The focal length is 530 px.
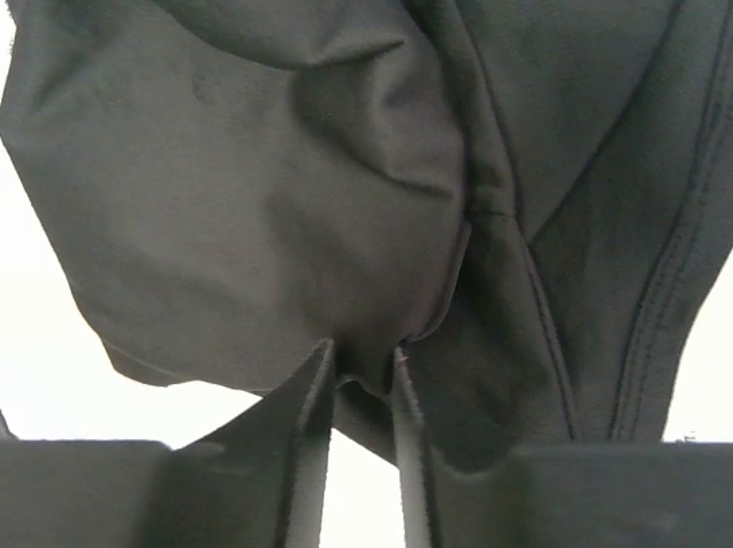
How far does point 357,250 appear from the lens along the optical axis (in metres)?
0.149

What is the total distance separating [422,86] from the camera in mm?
141

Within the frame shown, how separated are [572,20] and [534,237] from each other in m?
0.057

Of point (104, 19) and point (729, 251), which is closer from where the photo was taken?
point (729, 251)

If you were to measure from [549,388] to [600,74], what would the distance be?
8.5cm

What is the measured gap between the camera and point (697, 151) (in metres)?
0.132

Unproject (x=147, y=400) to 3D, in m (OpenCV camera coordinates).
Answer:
(-0.103, 0.060, 0.247)

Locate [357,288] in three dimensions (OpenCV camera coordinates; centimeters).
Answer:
(-0.3, 0.4, 15.1)

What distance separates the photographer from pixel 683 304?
5.52 inches

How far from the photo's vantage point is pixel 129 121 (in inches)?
6.74

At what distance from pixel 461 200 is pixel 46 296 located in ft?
0.736

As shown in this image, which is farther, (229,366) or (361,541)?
(361,541)

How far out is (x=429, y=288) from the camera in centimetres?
14.5

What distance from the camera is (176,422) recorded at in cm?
24.1

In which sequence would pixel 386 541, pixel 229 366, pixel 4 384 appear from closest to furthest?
pixel 229 366 → pixel 386 541 → pixel 4 384

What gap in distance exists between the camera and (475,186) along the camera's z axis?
14.9cm

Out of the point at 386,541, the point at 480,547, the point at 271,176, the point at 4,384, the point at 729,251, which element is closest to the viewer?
the point at 480,547

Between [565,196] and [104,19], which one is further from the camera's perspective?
[104,19]

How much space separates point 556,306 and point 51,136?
16.8 centimetres

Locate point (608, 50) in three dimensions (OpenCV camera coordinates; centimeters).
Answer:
(6.2, -5.7, 13.4)

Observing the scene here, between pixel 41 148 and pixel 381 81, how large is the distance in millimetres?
118

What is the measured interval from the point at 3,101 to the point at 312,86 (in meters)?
0.107

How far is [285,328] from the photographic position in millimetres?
164
